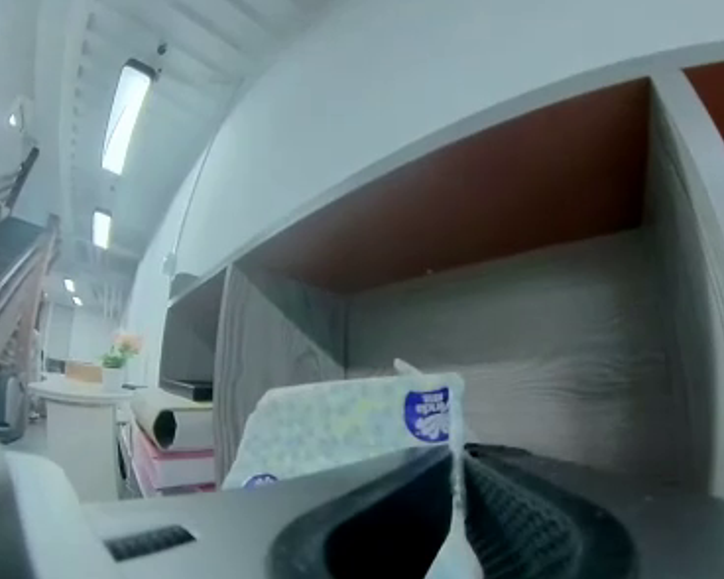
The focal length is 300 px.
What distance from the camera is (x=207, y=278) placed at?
0.33 m

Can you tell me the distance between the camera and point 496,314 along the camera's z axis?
0.21 m

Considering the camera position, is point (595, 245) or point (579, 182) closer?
point (579, 182)

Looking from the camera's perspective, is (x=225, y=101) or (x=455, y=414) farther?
(x=225, y=101)

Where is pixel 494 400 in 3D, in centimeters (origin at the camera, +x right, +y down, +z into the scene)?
(9.6, 8.5, 19.8)

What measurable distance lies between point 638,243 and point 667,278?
48 millimetres

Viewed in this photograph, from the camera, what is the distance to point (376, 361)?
29.5 centimetres

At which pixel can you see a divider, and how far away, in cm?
(723, 331), 4.7 cm

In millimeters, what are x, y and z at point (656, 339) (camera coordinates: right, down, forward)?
(178, 31, 122)

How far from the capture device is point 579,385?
154mm

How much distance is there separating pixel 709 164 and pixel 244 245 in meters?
0.29

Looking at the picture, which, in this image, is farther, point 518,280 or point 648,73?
point 518,280

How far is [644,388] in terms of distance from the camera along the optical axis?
12.2 centimetres

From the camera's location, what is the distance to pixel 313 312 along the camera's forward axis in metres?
0.32

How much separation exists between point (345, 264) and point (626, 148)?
0.22m

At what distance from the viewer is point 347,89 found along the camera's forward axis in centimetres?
54.5

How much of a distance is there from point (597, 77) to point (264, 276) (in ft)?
0.93

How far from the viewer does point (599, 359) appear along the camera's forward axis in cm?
14.8
